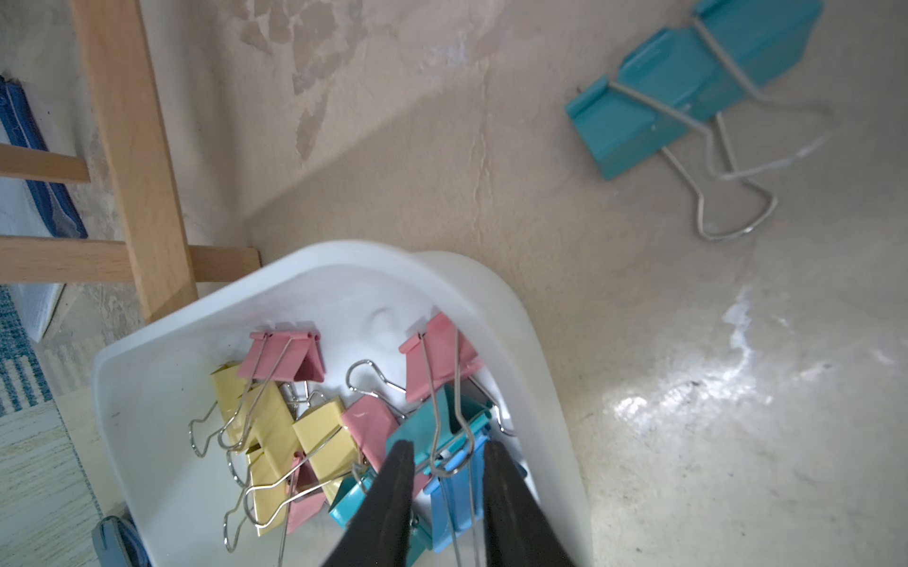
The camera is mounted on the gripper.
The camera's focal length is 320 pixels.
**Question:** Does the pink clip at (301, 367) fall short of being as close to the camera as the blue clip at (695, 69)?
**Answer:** Yes.

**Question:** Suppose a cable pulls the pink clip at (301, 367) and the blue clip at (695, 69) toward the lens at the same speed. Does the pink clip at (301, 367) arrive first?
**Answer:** No.

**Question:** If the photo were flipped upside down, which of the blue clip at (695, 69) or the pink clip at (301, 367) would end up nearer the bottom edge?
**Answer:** The blue clip.

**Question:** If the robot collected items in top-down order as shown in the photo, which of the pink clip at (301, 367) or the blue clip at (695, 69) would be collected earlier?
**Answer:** The blue clip.

